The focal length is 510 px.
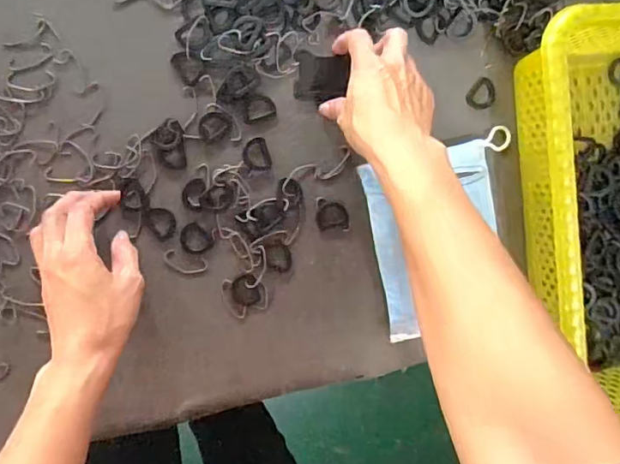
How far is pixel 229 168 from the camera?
0.44 meters

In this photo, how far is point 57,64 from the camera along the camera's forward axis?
0.40 metres

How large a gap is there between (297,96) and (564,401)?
12.11 inches

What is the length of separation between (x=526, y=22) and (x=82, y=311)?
459 millimetres

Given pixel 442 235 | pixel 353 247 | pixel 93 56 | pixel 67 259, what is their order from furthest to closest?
pixel 353 247 > pixel 93 56 > pixel 67 259 > pixel 442 235

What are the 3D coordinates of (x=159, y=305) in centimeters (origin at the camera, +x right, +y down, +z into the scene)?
(-13.1, 6.3, 44.4)

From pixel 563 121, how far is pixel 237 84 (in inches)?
10.45

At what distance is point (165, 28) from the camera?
0.42 metres

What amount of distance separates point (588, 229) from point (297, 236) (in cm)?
28.9

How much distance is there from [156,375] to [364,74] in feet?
0.99

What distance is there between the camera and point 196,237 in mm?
447

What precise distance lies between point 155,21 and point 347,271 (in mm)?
275

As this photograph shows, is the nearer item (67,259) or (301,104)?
(67,259)

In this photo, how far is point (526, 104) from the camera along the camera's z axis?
48.5 centimetres

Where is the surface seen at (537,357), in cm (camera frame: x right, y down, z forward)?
(11.1, 6.1, 26.6)

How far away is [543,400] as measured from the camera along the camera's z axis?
25.7 centimetres

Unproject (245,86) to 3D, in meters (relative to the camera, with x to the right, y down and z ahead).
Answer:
(-0.056, -0.127, 0.439)

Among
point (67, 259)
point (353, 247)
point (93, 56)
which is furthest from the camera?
point (353, 247)

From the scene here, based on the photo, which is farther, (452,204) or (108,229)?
(108,229)

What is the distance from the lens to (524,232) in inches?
20.04

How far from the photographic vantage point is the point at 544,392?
25.9cm

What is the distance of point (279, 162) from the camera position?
1.481ft

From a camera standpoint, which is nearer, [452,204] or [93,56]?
[452,204]
